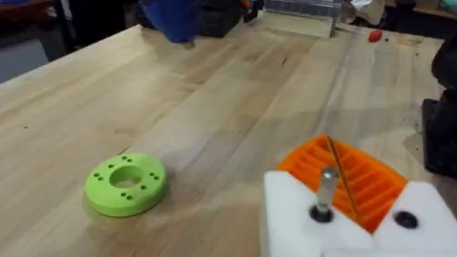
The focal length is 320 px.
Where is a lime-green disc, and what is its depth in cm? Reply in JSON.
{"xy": [125, 181], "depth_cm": 38.7}
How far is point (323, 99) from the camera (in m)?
0.577
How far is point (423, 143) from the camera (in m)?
0.479
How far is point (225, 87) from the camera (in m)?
0.598
